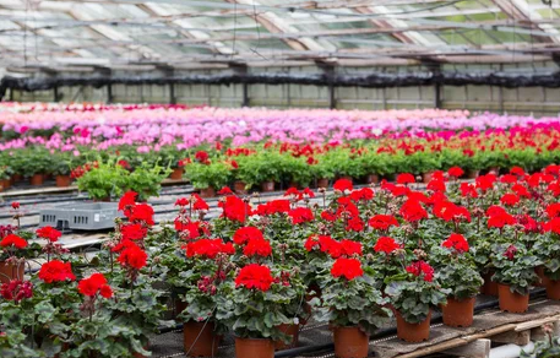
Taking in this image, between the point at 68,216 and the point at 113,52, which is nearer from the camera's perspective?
the point at 68,216

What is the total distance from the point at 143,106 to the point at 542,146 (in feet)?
41.4

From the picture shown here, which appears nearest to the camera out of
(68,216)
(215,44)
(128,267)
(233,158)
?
(128,267)

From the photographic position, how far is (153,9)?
21.6 meters

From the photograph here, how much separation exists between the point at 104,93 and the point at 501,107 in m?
18.8

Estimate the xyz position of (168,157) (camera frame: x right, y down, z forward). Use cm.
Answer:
(-139, -27, 1100)

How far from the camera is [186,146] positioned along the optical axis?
38.2 ft

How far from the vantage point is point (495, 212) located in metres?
4.90

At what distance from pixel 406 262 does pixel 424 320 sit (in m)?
0.45

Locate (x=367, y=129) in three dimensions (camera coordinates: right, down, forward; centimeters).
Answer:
(145, -83, 1468)

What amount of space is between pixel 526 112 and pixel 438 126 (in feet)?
20.0

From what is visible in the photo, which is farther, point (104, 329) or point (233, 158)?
point (233, 158)

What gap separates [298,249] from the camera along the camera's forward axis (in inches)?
185

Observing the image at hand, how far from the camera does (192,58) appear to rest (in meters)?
26.7

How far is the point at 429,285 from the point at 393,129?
11.1 meters

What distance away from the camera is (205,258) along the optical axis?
4.22m

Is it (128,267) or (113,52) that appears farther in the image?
(113,52)

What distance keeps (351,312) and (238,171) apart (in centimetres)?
589

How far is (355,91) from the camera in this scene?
84.5 ft

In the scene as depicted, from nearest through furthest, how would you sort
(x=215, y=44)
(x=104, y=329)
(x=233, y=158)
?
(x=104, y=329) → (x=233, y=158) → (x=215, y=44)

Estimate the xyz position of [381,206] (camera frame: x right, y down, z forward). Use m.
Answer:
(0.74, 0.20, 6.38)

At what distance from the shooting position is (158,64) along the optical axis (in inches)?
1191

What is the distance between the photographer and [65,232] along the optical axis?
6936 mm
